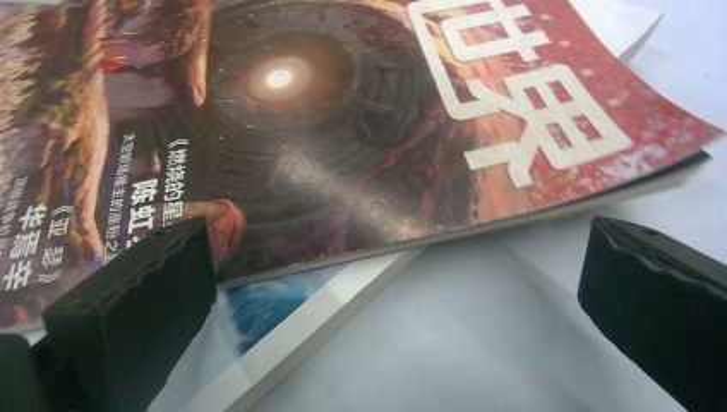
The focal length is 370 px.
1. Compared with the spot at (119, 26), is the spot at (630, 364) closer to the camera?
Yes
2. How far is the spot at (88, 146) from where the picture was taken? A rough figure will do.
0.12 meters
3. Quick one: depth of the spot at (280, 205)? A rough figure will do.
0.11 meters
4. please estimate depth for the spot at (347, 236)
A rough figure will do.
0.10 meters
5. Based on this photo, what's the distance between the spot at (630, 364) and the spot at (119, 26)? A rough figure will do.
0.21 meters
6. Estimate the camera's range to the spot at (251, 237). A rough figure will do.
0.10 meters
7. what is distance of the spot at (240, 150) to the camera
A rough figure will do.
0.11 meters
